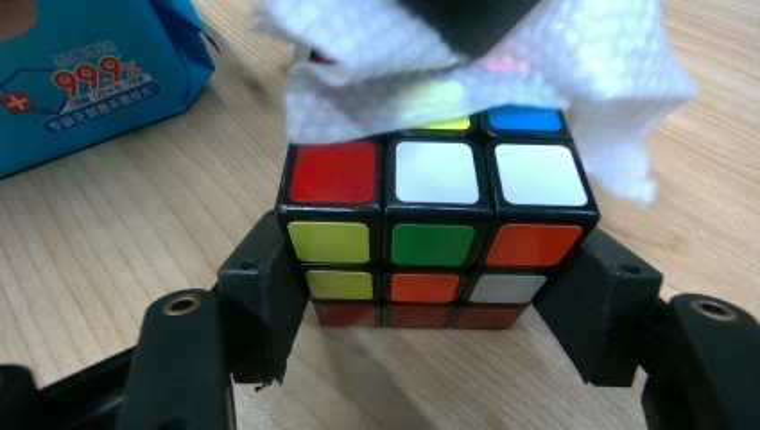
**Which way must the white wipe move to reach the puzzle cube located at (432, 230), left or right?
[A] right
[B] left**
[B] left

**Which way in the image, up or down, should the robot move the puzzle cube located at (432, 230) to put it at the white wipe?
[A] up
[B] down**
[A] up

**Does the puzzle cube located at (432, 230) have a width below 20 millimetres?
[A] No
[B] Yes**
[A] No

